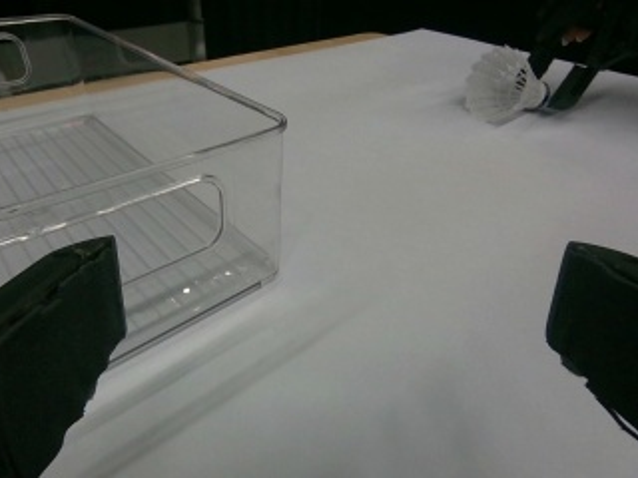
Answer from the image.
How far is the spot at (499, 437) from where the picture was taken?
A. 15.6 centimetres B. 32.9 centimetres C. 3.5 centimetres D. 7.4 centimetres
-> A
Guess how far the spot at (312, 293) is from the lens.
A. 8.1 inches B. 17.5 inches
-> A
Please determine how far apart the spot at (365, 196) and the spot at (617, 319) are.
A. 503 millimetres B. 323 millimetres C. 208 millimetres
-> C
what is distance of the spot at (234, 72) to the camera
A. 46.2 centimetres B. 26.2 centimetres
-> A
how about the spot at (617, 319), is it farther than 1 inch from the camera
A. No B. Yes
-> B
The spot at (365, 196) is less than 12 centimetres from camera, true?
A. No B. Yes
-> A
